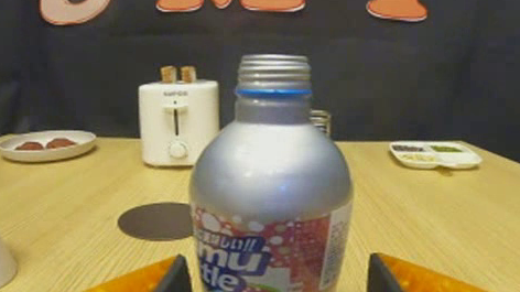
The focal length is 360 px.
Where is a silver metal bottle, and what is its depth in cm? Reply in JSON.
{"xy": [271, 213], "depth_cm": 13.4}
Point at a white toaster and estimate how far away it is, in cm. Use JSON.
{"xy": [179, 120], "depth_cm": 60.2}
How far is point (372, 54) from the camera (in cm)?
82.1
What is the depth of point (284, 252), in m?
0.138
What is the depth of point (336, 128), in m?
0.863
